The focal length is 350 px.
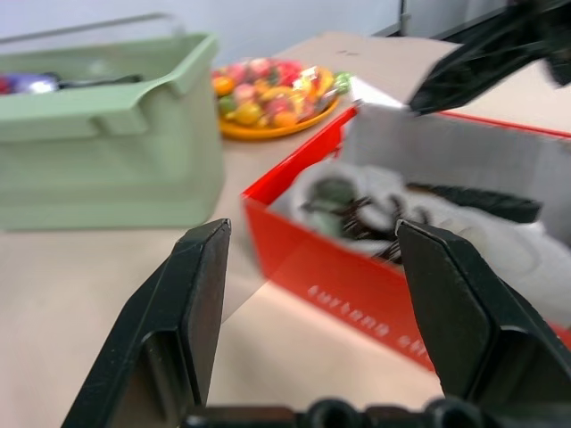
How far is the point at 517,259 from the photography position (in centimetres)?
16.5

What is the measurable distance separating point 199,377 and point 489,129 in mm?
255

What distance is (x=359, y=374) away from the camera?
204 millimetres

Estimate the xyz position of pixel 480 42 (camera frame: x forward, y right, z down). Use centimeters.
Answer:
(17.9, 10.1, -8.9)

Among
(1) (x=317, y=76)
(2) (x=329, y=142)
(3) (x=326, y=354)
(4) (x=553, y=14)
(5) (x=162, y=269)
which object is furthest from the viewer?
(1) (x=317, y=76)

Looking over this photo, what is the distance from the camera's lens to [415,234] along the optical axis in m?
0.09

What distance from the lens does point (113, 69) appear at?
1.118ft

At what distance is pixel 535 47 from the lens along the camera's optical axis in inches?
6.70

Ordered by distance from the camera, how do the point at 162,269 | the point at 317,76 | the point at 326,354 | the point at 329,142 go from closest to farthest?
the point at 162,269 < the point at 326,354 < the point at 329,142 < the point at 317,76

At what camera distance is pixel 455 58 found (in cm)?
19.0

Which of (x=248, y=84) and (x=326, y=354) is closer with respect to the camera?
(x=326, y=354)

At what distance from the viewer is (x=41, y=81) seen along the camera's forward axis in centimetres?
31.9

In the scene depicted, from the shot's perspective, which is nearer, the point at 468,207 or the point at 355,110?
the point at 468,207

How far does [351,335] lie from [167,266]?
0.18 metres

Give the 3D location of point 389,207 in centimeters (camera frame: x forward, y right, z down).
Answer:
(18.2, 5.4, -0.4)

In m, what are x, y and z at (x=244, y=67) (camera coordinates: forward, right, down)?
(0.478, -0.054, -0.200)

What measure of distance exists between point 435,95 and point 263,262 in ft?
0.51

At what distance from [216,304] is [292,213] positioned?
12.5 centimetres

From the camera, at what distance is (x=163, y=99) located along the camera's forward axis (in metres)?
0.25

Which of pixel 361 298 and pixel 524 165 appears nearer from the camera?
pixel 361 298

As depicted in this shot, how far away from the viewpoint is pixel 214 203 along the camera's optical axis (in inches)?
13.65

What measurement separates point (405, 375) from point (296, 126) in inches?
11.89

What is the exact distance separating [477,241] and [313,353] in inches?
4.56
